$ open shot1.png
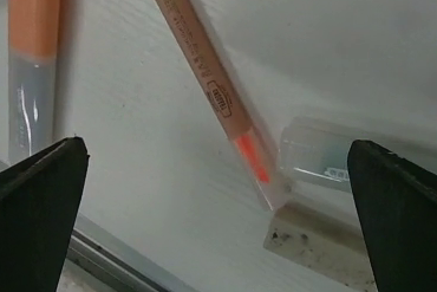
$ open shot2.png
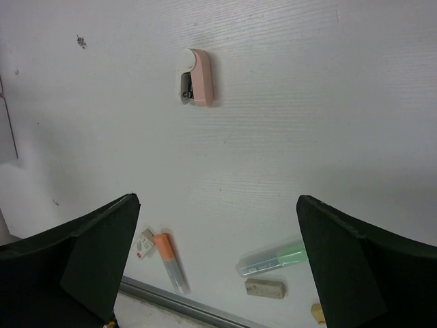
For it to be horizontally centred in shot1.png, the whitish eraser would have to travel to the left.
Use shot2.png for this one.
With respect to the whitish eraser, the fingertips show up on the right side of the frame.
